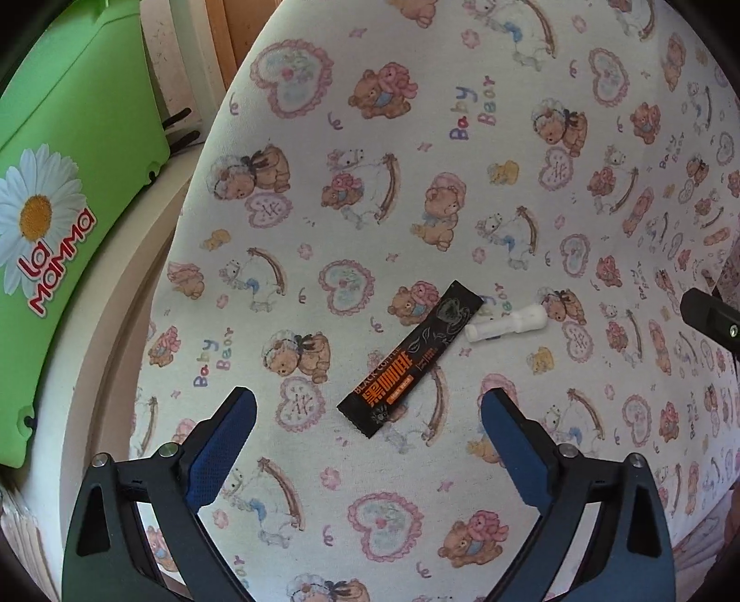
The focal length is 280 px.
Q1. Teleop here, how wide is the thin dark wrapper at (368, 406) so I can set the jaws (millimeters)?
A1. 19mm

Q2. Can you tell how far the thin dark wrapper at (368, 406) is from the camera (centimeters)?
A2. 12.5cm

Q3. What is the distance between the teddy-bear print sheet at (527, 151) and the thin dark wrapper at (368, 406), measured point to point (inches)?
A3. 6.1in

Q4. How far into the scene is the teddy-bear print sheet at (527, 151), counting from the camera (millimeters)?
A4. 119mm

